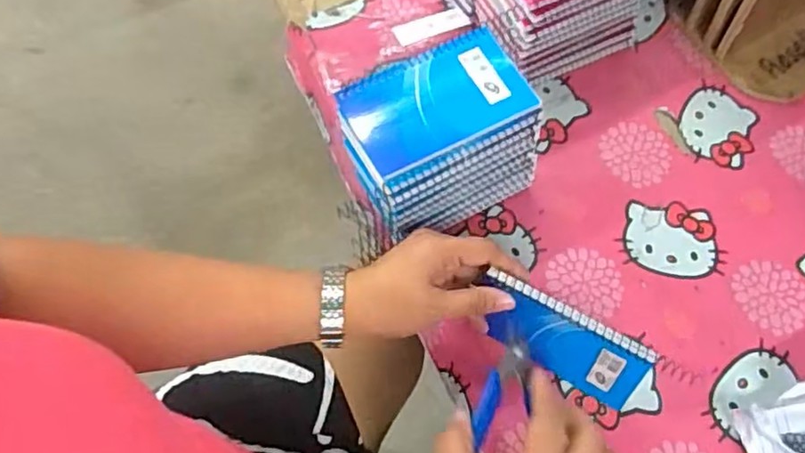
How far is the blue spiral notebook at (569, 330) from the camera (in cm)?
47.1
